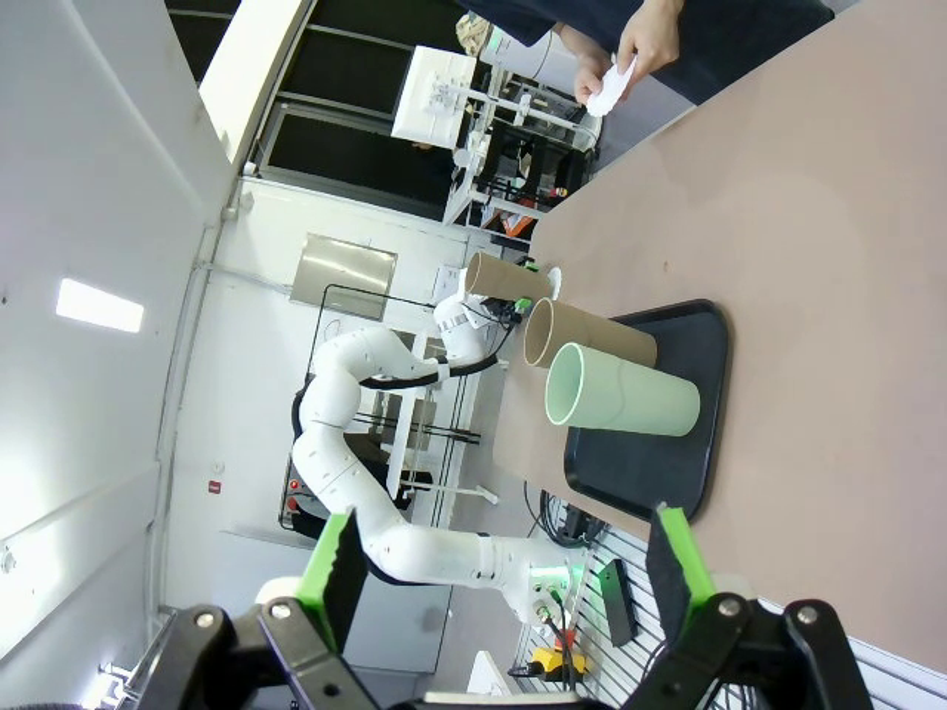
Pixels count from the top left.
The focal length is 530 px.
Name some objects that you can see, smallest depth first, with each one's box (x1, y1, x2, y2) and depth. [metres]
light green cup: [545, 343, 700, 436]; 0.507 m
brown cup: [524, 299, 657, 368]; 0.639 m
black tray: [564, 300, 729, 519]; 0.675 m
black power adapter: [559, 504, 604, 543]; 1.009 m
brown cup: [465, 251, 552, 302]; 1.032 m

